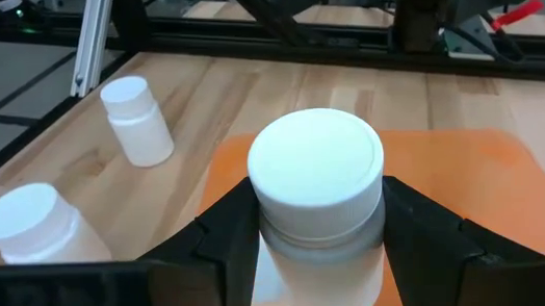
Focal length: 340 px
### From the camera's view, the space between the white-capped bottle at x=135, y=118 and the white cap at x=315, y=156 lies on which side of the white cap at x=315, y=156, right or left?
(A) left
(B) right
(A) left

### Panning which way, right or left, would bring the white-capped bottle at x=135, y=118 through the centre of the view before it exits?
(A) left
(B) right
(A) left

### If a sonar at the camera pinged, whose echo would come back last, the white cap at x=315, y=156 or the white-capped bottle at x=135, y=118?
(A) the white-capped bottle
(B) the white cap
(A) the white-capped bottle

